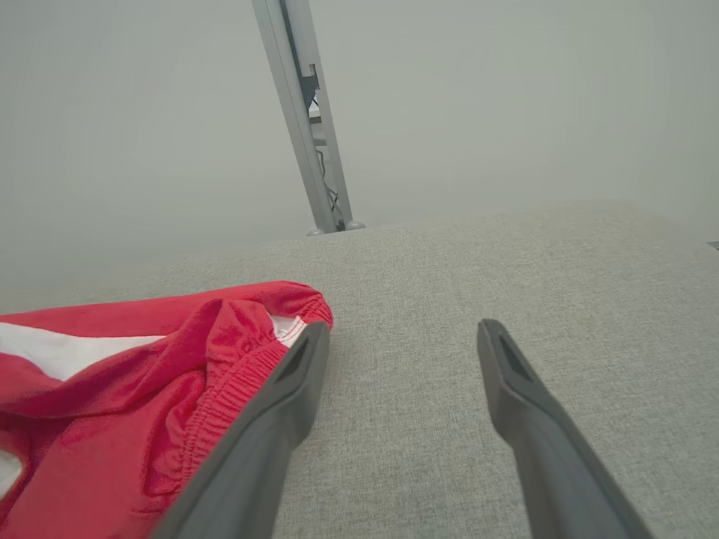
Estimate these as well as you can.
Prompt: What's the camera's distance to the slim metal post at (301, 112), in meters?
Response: 0.637 m

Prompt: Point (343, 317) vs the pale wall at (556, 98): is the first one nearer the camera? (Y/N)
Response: Y

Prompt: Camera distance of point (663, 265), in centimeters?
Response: 27.1 cm

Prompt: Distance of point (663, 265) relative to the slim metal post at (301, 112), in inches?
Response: 21.9 in

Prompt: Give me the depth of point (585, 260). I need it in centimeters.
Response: 28.8 cm

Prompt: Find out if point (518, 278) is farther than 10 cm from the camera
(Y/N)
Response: Y

